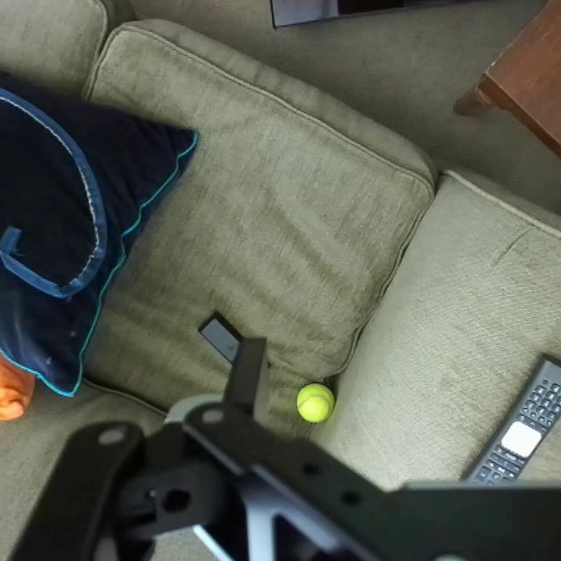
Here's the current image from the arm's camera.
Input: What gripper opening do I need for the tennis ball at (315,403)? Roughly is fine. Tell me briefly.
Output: I'd put it at 4 cm.
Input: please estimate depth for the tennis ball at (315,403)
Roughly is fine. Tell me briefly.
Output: 62 cm, roughly.
